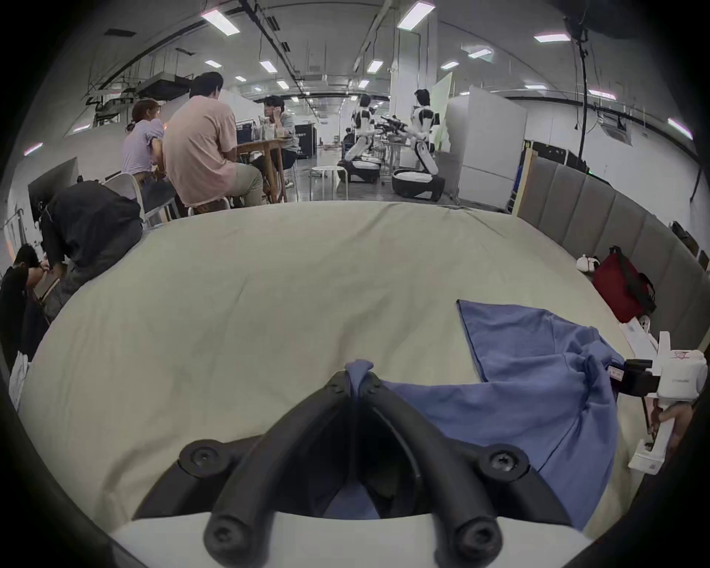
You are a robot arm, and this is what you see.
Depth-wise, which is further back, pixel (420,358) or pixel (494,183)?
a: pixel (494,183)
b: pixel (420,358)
a
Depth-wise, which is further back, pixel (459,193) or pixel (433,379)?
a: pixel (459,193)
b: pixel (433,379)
a
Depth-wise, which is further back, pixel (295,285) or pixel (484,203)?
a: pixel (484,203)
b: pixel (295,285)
a
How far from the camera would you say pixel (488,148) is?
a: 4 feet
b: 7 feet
b
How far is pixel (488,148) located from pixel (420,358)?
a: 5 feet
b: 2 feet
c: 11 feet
c
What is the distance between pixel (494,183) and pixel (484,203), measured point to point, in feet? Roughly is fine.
1 foot
